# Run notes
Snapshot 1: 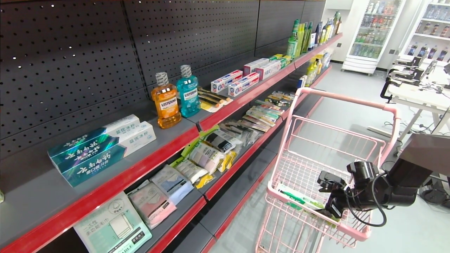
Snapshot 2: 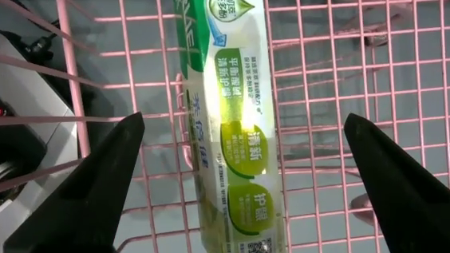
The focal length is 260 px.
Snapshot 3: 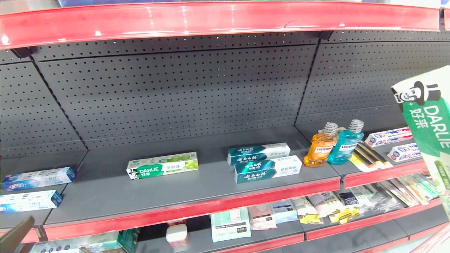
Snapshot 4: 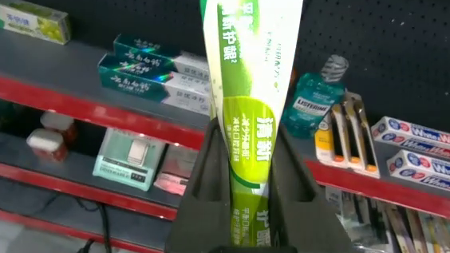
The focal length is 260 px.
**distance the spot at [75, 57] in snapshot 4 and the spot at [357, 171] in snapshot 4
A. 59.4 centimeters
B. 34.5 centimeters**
A.

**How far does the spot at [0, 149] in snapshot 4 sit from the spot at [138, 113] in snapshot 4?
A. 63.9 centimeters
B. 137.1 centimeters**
A.

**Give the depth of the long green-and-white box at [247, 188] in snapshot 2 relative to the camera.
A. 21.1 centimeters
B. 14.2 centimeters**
B.

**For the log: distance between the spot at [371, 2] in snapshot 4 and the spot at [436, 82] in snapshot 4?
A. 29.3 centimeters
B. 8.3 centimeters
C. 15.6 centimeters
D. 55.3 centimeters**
A.

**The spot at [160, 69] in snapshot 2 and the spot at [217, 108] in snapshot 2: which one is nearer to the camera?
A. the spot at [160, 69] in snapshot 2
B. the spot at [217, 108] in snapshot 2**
B.

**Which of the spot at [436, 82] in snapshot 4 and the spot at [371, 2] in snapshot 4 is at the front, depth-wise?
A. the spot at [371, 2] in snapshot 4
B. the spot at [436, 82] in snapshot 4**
A.

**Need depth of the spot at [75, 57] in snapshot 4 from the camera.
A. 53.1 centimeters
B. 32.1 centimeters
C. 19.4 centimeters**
A.

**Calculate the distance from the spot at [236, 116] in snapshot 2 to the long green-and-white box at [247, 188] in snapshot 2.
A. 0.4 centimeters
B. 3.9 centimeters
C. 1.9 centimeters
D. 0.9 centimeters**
B.

